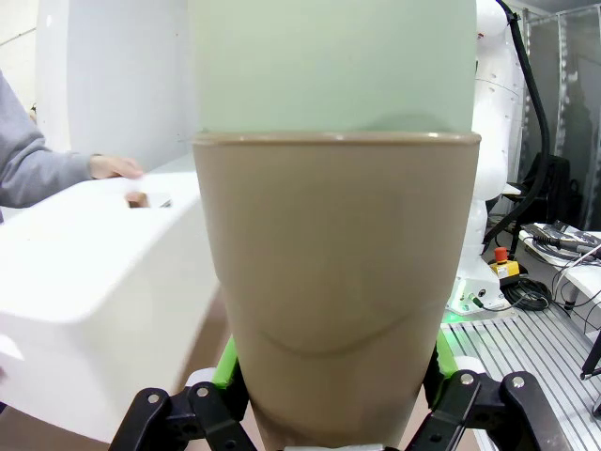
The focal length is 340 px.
**Question:** Are the camera and point (53, 146) separated by more than 8 feet? Yes or no?
**Answer:** No

**Question:** Guess how far point (145, 72) is from the lens.
**Answer:** 8 feet

**Question:** What is the direct line distance between point (65, 113) and point (140, 117)?
**Answer:** 3 feet

**Question:** Work out how far point (53, 56) is from the camera's viewpoint.
**Answer:** 5 feet

**Question:** From the camera's point of view, which is nearer: point (105, 44) or point (482, 49)?
**Answer:** Point (482, 49)

**Question:** how much further is point (140, 117) than point (65, 113) from the cam
**Answer:** 3 feet

